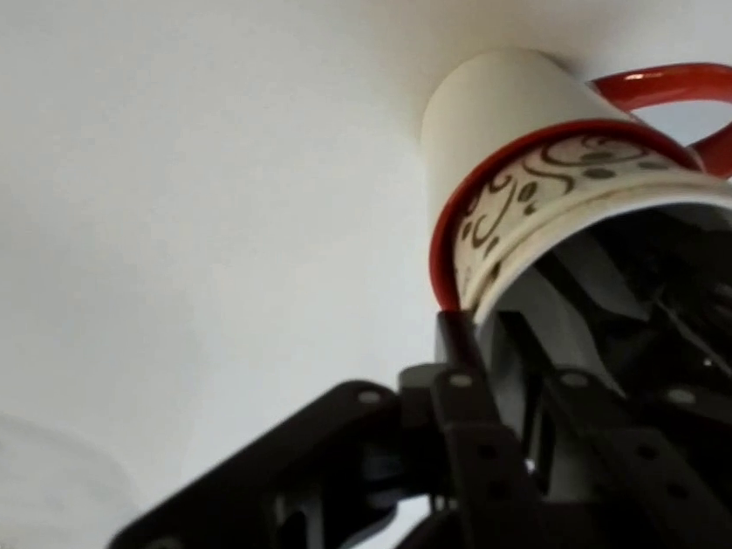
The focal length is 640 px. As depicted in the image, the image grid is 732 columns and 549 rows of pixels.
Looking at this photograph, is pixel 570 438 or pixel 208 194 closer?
pixel 570 438

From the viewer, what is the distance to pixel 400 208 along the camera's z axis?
30.9 centimetres

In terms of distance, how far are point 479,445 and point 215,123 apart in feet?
0.725

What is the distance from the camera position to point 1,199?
29.7 cm

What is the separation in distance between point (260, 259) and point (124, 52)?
111 millimetres

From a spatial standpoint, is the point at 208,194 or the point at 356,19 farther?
the point at 208,194

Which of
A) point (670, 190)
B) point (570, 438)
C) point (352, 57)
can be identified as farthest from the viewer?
point (352, 57)

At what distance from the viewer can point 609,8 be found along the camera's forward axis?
10.31 inches

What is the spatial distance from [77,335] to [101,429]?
73mm

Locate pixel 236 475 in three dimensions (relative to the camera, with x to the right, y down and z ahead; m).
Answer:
(-0.020, 0.031, 0.098)

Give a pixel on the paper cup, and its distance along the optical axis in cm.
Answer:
[560,184], 16.5 cm

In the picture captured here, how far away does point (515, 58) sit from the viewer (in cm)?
25.5

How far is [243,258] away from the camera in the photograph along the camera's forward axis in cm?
32.0

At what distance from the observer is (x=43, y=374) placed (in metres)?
0.357

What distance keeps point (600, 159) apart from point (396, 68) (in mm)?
126

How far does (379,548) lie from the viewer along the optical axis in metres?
0.121

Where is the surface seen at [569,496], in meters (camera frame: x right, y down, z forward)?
(0.036, 0.040, 0.114)

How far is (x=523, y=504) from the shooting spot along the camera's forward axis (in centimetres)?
8.5
